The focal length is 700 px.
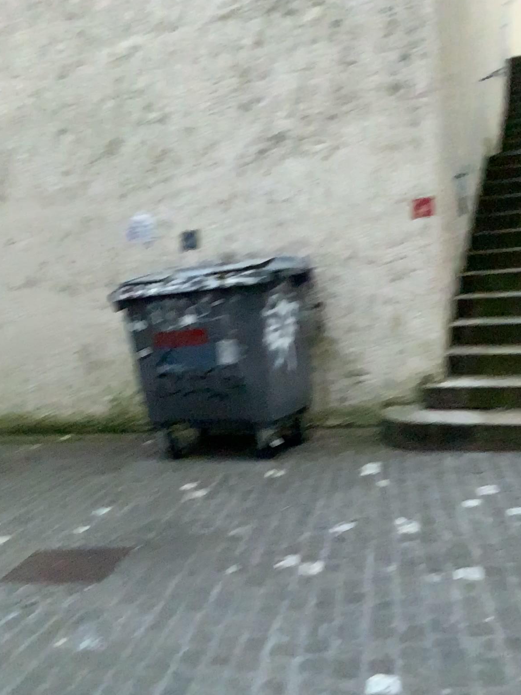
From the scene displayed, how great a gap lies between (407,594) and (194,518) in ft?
4.51

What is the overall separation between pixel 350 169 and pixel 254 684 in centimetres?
361

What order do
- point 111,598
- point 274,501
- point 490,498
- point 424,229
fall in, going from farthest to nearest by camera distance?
point 424,229 → point 274,501 → point 490,498 → point 111,598

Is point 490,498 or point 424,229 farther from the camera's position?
point 424,229

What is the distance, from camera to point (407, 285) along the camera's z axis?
15.8ft

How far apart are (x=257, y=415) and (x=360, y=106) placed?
88.4 inches

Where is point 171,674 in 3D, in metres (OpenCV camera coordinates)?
(-0.30, 1.09, 2.33)

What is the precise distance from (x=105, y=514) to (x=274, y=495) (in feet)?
3.09

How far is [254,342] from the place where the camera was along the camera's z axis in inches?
177

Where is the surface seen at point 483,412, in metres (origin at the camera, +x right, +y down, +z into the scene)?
(1.41, 0.41, 4.39)

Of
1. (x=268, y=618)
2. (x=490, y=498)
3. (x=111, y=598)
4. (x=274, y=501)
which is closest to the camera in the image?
(x=268, y=618)

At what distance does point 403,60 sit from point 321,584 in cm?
356

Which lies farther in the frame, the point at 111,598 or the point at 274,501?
the point at 274,501

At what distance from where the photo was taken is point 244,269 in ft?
15.6

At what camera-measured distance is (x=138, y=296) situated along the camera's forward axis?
492cm

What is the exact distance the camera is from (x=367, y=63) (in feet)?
15.9

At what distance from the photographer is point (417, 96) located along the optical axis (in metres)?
4.71

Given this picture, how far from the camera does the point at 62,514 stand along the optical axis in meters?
3.97

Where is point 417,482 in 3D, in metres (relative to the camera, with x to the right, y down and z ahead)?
(0.86, 0.74, 3.82)

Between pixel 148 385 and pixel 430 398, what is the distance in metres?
1.96

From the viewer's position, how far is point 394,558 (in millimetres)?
2953

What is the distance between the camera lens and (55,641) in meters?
2.62
